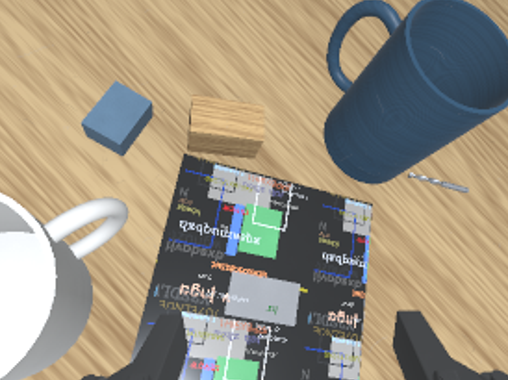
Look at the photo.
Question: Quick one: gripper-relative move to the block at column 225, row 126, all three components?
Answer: left: 1.7 inches, up: 2.2 inches, forward: 5.5 inches

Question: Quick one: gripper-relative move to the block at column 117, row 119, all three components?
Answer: left: 4.5 inches, up: 2.4 inches, forward: 5.3 inches

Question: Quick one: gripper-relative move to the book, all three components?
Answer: left: 0.6 inches, down: 2.5 inches, forward: 2.4 inches

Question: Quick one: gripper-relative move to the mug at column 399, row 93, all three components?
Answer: right: 2.6 inches, up: 3.1 inches, forward: 4.6 inches

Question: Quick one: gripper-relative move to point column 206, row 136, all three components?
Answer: left: 2.2 inches, up: 1.9 inches, forward: 5.4 inches

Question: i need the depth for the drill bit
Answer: 12.9 inches

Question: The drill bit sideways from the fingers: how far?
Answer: right: 5.5 inches

